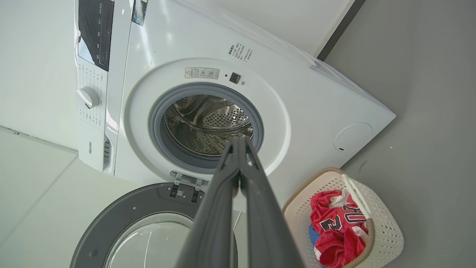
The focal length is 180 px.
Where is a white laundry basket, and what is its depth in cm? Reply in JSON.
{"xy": [384, 248], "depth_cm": 35.7}
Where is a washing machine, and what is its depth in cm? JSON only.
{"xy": [192, 81], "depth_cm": 45.6}
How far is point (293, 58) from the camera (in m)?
0.406
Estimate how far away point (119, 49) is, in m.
0.399
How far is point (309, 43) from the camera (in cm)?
93.5
